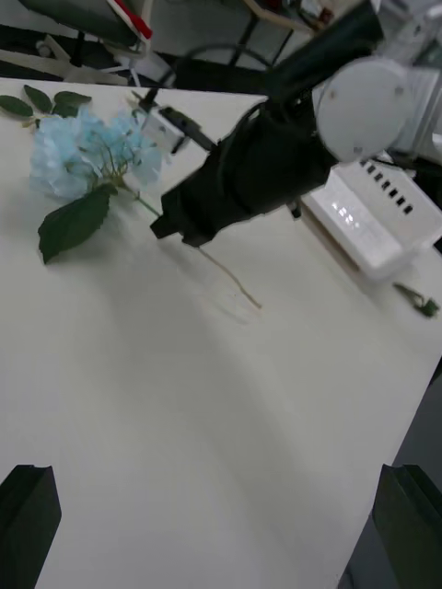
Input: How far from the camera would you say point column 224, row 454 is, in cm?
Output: 35.7
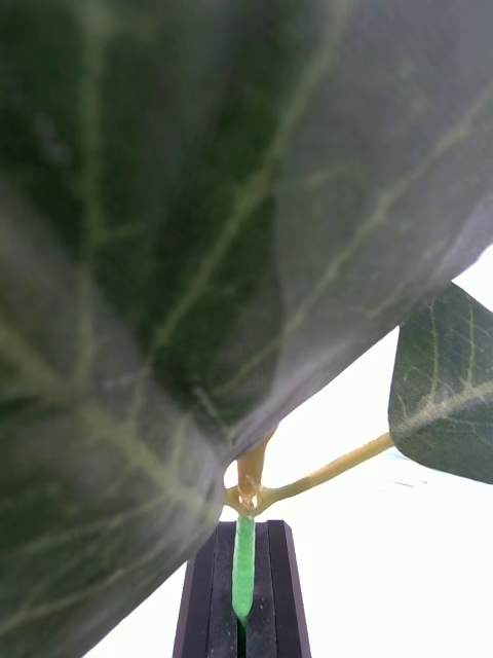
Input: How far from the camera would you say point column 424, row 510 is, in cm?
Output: 36.9
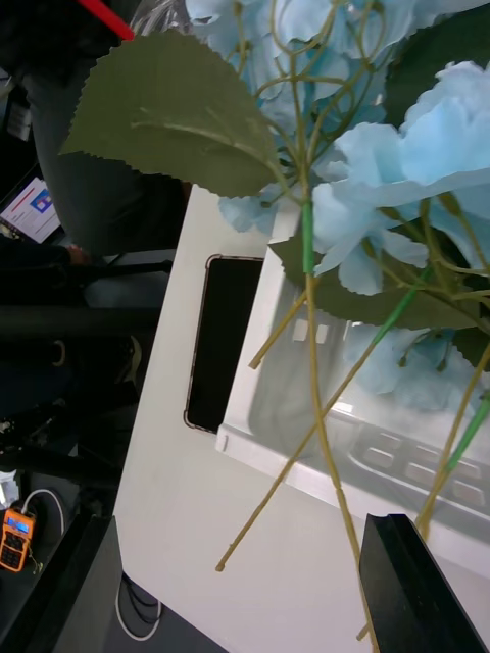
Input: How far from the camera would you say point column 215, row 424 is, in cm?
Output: 37.1
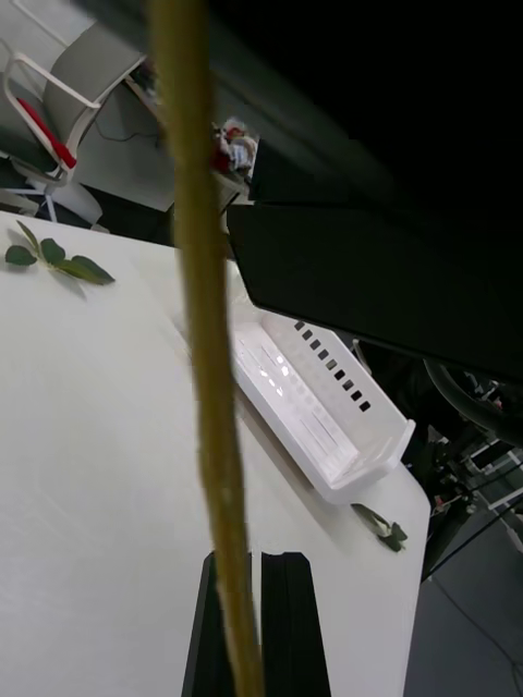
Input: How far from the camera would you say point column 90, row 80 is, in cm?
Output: 135.8
